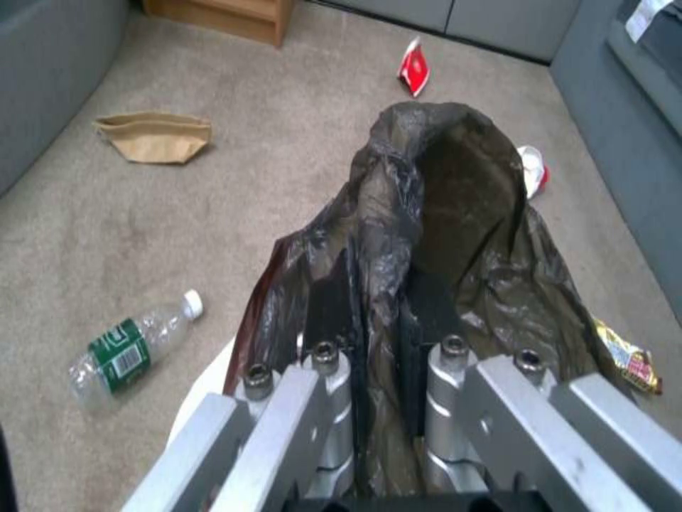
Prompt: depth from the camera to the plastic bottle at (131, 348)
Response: Roughly 18.3 inches

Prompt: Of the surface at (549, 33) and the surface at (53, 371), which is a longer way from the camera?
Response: The surface at (549, 33)

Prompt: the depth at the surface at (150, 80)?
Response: Roughly 33.7 inches

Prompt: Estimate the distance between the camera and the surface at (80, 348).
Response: Roughly 20.1 inches

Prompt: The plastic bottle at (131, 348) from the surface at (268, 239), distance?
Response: Roughly 10.9 inches

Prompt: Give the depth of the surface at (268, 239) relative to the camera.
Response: Roughly 26.4 inches

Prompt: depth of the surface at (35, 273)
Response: Roughly 21.8 inches

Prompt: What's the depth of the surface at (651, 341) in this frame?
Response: Roughly 27.9 inches

